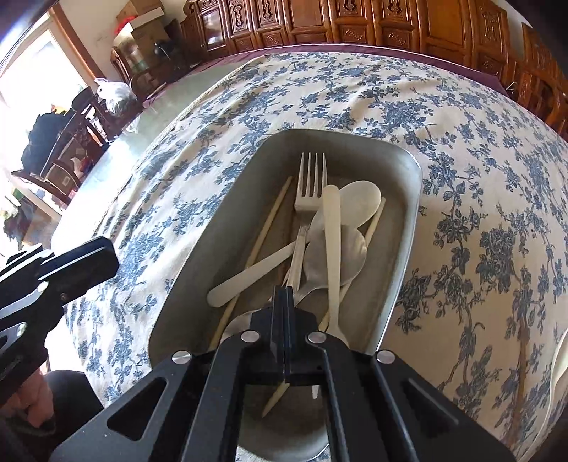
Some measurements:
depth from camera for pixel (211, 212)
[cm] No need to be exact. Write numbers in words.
Twenty-two centimetres

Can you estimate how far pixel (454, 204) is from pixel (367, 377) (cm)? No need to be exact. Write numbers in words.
Seventeen centimetres

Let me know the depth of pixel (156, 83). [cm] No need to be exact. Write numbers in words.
One hundred eight centimetres

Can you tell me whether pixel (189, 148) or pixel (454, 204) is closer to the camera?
Pixel (454, 204)

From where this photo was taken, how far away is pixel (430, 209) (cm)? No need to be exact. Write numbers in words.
Sixteen centimetres

